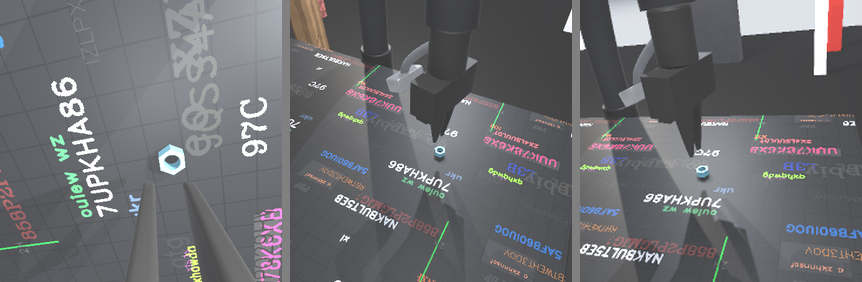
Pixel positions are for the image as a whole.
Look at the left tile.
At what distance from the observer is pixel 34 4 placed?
0.397ft

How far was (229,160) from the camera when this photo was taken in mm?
149

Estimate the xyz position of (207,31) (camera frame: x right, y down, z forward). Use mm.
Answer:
(43, -70, 119)

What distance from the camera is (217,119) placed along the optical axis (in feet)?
0.454

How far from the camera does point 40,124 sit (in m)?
0.150

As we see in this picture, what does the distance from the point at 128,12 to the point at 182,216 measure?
16.8 cm

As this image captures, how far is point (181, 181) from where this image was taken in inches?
6.28

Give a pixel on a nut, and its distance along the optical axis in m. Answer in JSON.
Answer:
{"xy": [171, 166], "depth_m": 0.150}

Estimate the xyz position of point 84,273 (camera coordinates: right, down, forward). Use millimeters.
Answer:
(-63, 146, 210)

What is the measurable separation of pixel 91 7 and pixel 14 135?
0.369 feet

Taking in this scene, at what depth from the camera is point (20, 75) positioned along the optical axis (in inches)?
5.42

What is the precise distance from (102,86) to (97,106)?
0.60 inches

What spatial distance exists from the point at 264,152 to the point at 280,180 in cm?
3.1

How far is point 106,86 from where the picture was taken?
136 millimetres

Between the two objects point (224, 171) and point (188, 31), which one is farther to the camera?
point (224, 171)

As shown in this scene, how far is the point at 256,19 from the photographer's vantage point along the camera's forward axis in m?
0.114
